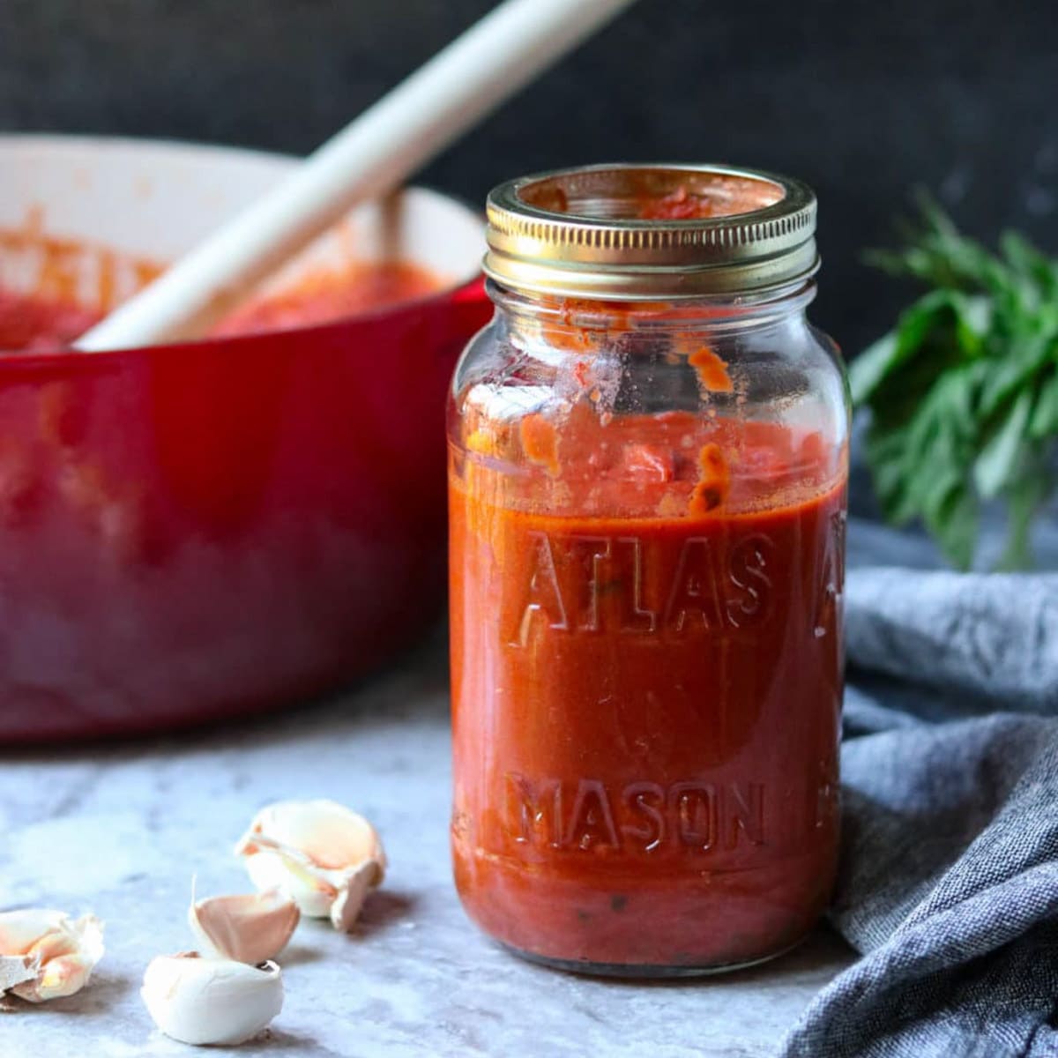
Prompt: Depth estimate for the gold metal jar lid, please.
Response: 56 cm.

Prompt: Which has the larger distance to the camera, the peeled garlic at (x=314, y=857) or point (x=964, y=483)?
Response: Point (x=964, y=483).

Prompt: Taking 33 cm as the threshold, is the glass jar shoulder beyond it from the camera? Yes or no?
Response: Yes.

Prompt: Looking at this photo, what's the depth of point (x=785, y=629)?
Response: 59 cm.

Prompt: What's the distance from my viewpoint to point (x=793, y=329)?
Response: 60 cm.

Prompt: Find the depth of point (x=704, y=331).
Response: 58 cm.

